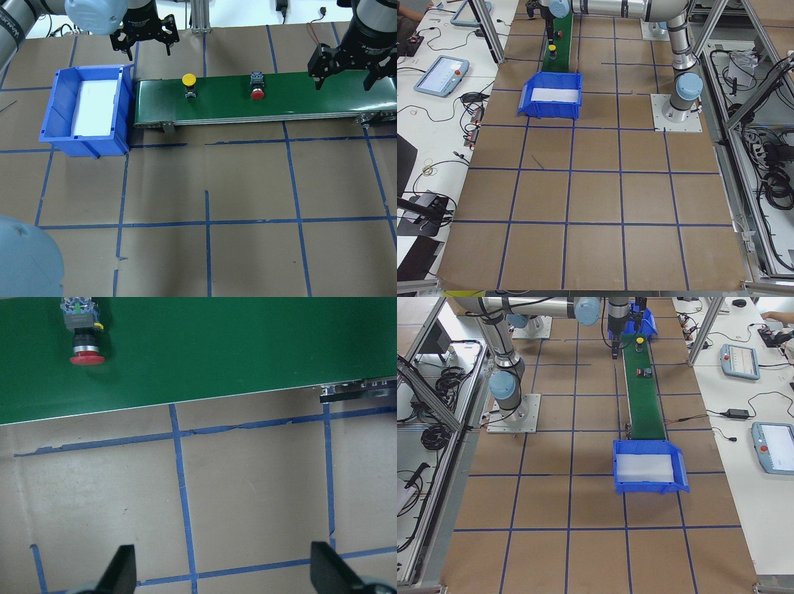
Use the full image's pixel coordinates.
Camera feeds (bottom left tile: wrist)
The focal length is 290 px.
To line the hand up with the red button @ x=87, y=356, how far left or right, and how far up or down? 14.5 centimetres to the left, then 14.2 centimetres up
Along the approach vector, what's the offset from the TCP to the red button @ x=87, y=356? 19.5 centimetres
